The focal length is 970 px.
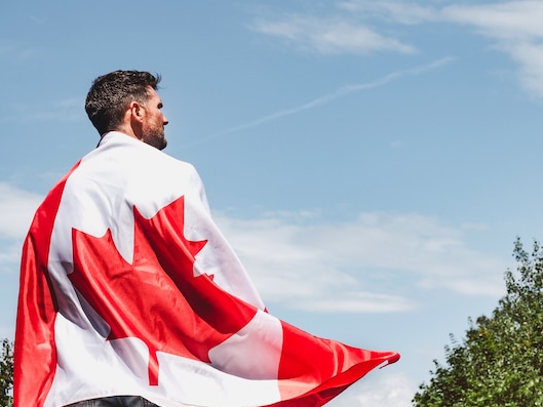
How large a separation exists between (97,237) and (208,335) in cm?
63

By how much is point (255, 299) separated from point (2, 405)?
511 inches

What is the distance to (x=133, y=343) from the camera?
400 cm

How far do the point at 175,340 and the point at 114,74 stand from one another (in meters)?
1.22

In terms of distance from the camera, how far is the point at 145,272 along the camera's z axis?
4.05m

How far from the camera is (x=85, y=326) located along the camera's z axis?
4039 millimetres

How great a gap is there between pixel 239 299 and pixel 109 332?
60 cm

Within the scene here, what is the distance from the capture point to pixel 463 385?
36754mm

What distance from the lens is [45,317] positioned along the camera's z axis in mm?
4100

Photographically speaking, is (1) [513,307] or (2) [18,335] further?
(1) [513,307]

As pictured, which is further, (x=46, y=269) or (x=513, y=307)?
(x=513, y=307)

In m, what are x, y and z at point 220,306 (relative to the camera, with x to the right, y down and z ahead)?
(-0.22, 0.44, 4.19)

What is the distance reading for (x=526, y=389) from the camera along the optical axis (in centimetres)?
2965

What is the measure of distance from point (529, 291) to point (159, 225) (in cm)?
4272

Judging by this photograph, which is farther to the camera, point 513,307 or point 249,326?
point 513,307

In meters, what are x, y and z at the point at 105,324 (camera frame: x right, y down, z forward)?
(-0.68, 0.50, 4.01)

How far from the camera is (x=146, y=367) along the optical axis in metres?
3.99

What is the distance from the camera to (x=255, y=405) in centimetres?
415

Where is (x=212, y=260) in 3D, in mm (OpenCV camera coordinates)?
(-254, 250, 4239)

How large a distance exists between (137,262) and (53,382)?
598mm

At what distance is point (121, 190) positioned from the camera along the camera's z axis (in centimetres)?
412
